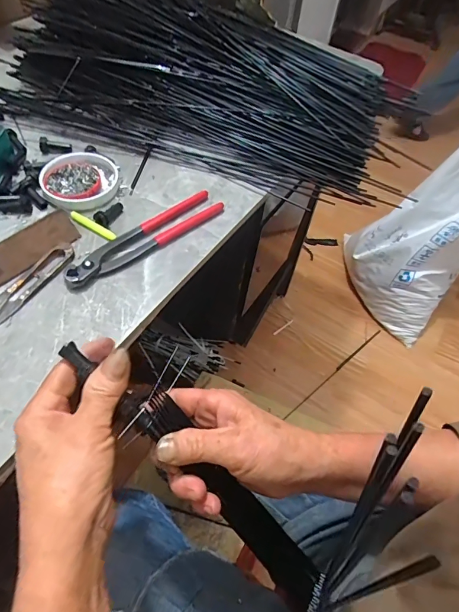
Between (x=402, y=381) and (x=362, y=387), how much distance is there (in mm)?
136

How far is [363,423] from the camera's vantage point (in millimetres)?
1170

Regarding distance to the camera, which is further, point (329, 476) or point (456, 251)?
point (456, 251)

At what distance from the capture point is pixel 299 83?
0.56 meters

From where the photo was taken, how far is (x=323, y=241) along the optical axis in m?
1.60

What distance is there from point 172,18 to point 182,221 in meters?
0.36

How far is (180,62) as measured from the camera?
0.58 meters

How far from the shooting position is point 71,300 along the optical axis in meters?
0.39

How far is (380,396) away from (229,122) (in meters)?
0.97

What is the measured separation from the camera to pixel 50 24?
60.9 cm

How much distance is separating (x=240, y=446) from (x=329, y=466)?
7.0 cm

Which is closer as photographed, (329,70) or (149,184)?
(149,184)

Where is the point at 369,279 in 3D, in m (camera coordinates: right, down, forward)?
(0.468, -0.090, 1.321)

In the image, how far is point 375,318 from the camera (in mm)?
1376

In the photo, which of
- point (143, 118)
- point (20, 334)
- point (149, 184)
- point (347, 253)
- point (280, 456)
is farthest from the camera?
point (347, 253)

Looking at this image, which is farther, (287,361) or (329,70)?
(287,361)

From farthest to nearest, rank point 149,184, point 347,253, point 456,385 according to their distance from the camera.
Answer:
point 347,253, point 456,385, point 149,184

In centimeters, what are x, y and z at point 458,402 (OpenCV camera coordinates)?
(73.0, 30.6, 125.5)

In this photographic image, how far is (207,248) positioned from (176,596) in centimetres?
36.2

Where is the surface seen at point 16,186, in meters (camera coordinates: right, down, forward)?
(-0.250, -0.140, 0.464)

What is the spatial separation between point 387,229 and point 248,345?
578 mm

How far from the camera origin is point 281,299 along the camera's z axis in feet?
4.58

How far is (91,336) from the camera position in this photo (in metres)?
0.37
